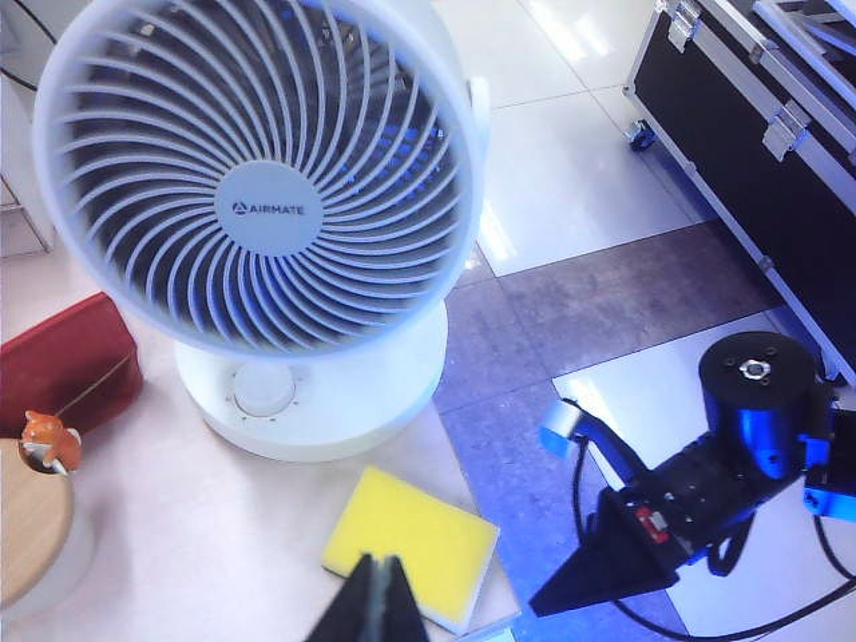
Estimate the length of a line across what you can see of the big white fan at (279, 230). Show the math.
Real size ≈ 18.5 cm
Endpoints: (59, 230), (475, 230)
Apparent size = 475 − 59 = 416 px
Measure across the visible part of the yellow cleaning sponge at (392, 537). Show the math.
Real size ≈ 10.1 cm
Endpoints: (343, 513), (481, 582)
Apparent size = √((481 − 343)² + (582 − 513)²) = 154 px
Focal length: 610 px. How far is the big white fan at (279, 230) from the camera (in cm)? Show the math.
Depth = focal length × real size ÷ apparent size = 610 × 18.5 ÷ 416 = 27.1 cm
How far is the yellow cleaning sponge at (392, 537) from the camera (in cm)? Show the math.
Depth = focal length × real size ÷ apparent size = 610 × 10.1 ÷ 154 = 40.0 cm
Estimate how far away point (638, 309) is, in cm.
151.2
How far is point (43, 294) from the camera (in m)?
0.511
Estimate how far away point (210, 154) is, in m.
0.253
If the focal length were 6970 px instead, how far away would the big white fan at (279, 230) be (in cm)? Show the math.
Depth = focal length × real size ÷ apparent size = 6970 × 18.5 ÷ 416 = 310.0 cm
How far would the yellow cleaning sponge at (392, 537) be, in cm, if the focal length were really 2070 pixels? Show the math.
Depth = focal length × real size ÷ apparent size = 2070 × 10.1 ÷ 154 = 135.8 cm
